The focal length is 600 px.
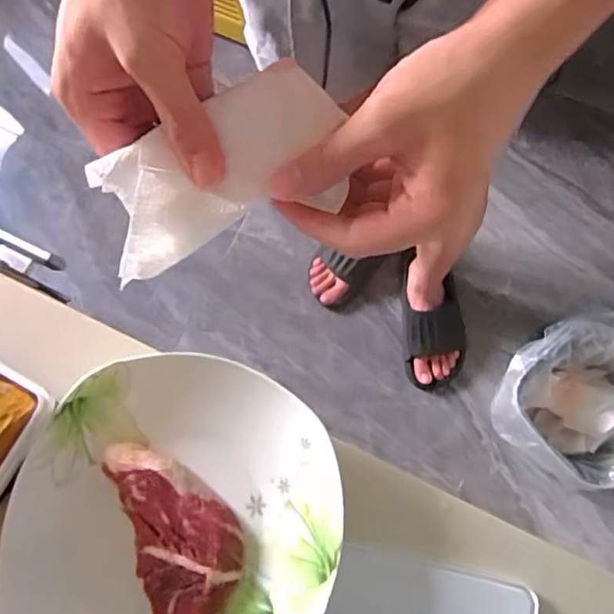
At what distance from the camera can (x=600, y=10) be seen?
0.237 metres

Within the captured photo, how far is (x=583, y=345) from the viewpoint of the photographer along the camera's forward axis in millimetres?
951

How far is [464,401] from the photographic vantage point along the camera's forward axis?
1.219m

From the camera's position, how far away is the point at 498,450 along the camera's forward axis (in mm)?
1183

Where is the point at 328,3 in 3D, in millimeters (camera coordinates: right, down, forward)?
(20, -284, 546)

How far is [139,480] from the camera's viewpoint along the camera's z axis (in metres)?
0.382

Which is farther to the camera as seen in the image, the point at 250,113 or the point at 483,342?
the point at 483,342

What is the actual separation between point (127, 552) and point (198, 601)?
0.057 metres

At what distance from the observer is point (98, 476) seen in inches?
15.45

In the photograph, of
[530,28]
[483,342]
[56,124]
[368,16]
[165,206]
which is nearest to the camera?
[530,28]

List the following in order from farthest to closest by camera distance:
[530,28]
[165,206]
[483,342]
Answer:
[483,342] > [165,206] > [530,28]

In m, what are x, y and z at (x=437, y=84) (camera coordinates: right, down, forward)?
(0.053, -0.091, 0.239)

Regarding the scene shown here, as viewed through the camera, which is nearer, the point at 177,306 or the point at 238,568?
the point at 238,568

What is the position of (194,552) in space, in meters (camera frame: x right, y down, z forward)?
(-0.065, 0.143, 0.367)

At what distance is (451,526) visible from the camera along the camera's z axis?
1.240 ft

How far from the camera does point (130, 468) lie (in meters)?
0.384

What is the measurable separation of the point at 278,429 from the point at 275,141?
0.583 ft

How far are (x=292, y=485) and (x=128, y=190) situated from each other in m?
0.202

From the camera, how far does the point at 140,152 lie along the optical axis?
282mm

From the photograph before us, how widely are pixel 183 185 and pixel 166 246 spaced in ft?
0.103

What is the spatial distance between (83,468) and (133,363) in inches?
2.81

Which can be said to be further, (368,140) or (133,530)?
(133,530)

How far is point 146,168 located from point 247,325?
1.017 metres
